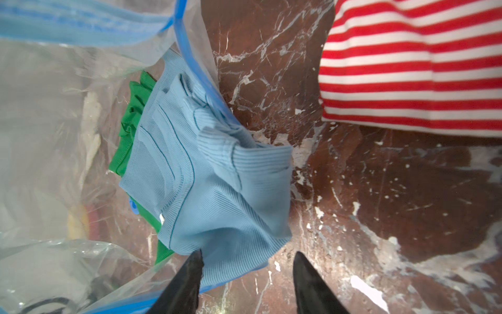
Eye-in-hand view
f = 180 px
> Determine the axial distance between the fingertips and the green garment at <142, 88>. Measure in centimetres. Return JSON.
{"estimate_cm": 25.6}
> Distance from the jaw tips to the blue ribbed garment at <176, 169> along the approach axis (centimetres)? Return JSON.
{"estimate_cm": 13.0}
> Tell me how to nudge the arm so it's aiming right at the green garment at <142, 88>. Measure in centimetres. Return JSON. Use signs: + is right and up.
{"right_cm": -18.0, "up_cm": 5.2}
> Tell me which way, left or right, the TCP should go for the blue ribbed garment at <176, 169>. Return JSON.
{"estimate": "left"}
